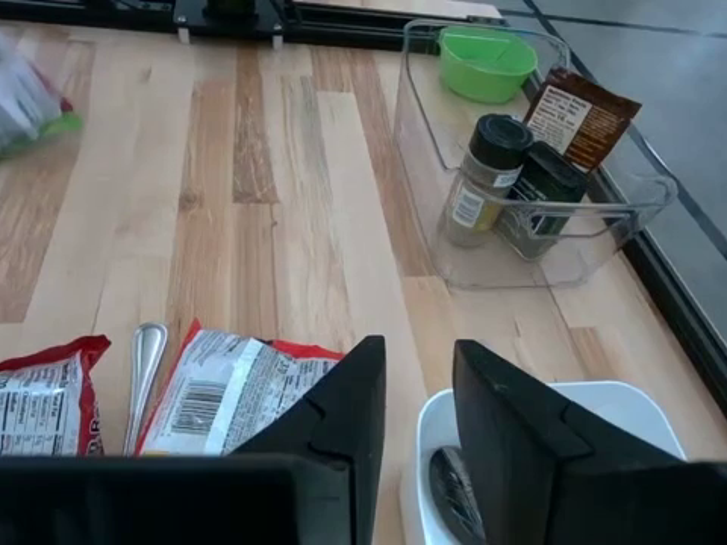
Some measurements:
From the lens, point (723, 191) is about 222.8 cm away.
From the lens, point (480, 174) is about 37.5 cm away.
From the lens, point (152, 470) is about 3.5 cm away.
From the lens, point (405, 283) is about 39.8 cm away.
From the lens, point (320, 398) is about 7.4 cm away.
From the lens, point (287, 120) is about 51.3 cm away.
